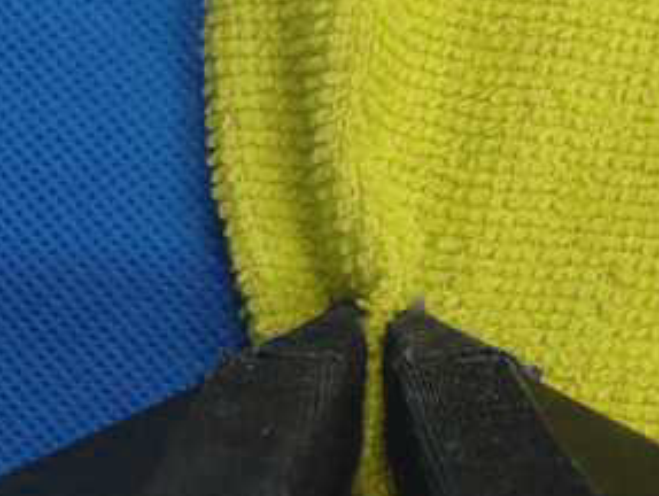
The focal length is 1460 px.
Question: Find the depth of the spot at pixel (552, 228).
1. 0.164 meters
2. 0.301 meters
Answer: 1

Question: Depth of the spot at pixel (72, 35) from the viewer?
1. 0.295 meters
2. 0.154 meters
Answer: 2

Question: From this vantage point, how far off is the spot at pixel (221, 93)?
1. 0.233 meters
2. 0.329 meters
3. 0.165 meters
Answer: 3

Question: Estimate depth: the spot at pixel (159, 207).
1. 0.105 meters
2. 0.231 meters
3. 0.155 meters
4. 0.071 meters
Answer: 3

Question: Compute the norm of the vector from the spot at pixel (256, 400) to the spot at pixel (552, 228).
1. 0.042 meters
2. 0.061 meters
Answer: 2

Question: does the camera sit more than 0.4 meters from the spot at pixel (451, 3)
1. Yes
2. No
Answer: 2

